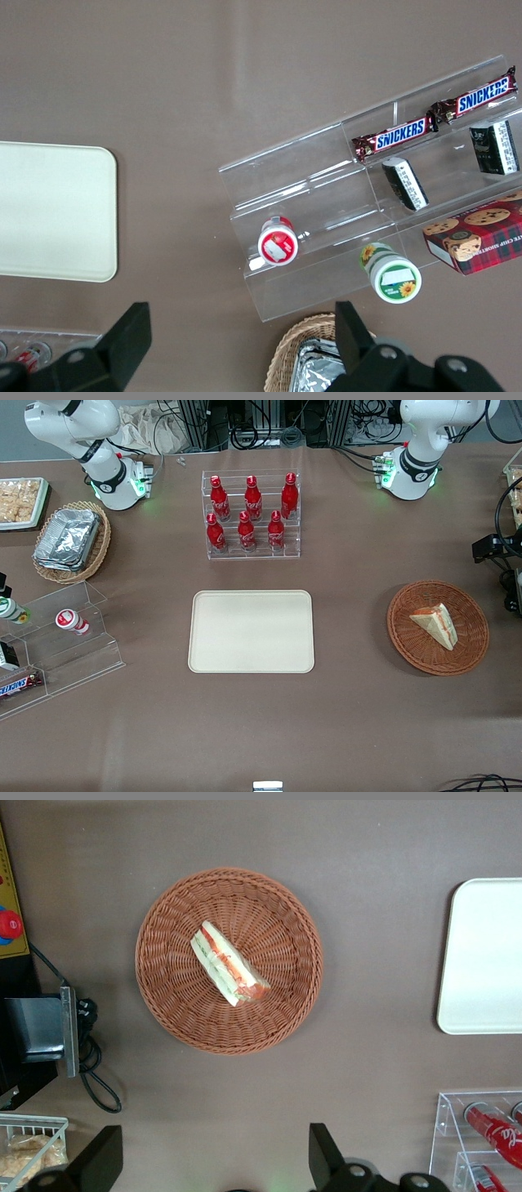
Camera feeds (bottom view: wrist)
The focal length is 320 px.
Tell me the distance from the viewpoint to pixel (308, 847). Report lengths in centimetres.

51.5 cm

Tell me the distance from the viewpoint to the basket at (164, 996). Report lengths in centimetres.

54.2 cm

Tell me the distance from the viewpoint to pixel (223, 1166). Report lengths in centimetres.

65.9 cm

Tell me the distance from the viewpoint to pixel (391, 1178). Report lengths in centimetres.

66.1 cm

